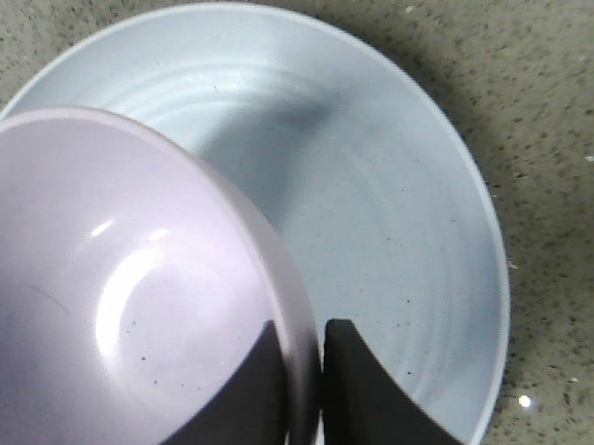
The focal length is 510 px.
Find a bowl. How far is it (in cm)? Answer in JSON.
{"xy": [106, 309], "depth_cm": 16.7}
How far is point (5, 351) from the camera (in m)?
0.157
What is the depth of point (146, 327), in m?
0.166
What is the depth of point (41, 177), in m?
0.144
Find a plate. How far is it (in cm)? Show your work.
Pixel: (393, 206)
Edge pixels: (111, 30), (509, 308)
Size in pixels = sqrt((509 - 111)^2 + (308 - 30)^2) = 485 px
Actual size: about 18.6 cm
Depth = focal length * actual size / size in pixels = 510 * 18.6 / 485 = 19.6 cm
